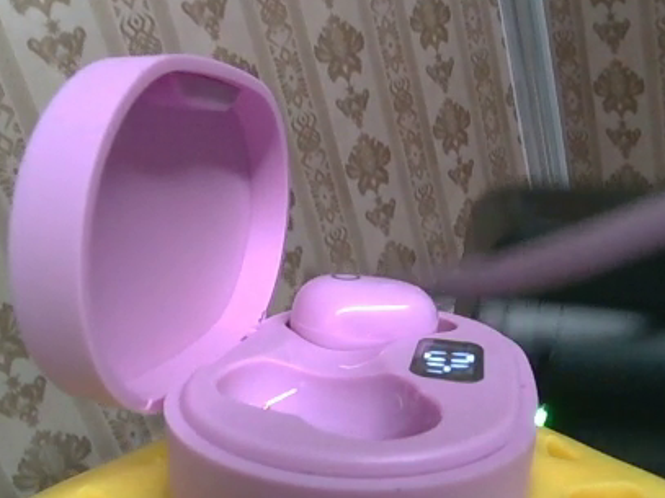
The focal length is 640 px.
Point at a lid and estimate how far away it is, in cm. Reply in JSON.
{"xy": [152, 193], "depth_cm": 8.5}
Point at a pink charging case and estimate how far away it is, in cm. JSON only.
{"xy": [414, 472], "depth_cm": 5.4}
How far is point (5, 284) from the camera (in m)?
0.535
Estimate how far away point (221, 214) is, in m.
0.102
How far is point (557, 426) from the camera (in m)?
0.135
